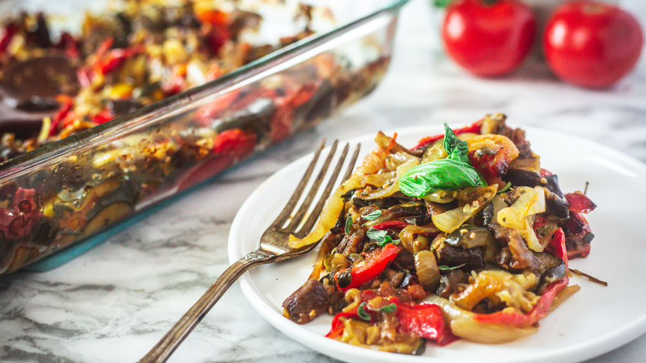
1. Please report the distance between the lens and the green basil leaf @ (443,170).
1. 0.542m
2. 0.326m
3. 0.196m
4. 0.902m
2.
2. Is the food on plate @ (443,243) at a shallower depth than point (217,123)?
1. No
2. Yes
2.
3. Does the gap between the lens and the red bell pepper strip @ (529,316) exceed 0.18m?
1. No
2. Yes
2.
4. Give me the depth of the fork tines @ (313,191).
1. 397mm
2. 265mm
1.
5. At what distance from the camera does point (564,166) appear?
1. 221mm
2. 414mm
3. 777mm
2.
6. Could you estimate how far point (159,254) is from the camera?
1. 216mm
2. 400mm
2.
